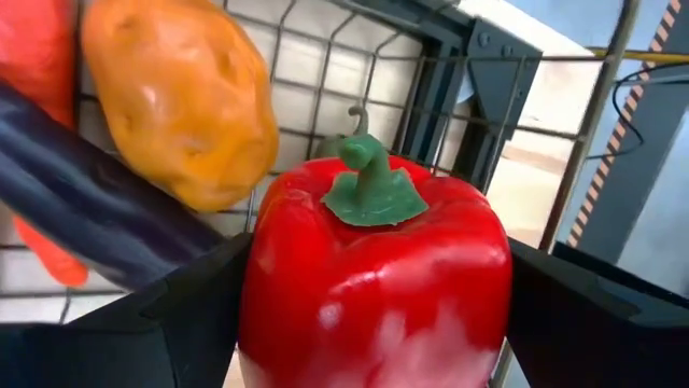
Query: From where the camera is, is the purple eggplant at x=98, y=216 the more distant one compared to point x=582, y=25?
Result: no
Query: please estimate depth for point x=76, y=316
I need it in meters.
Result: The depth is 0.185 meters.
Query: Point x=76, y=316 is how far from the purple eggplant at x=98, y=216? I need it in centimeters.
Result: Best guess: 9.3 centimeters.
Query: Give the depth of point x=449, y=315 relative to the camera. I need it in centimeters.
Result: 7.7 centimeters, roughly.
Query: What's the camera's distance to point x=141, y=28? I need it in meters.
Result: Around 0.121 meters.
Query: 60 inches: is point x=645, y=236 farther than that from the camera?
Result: yes
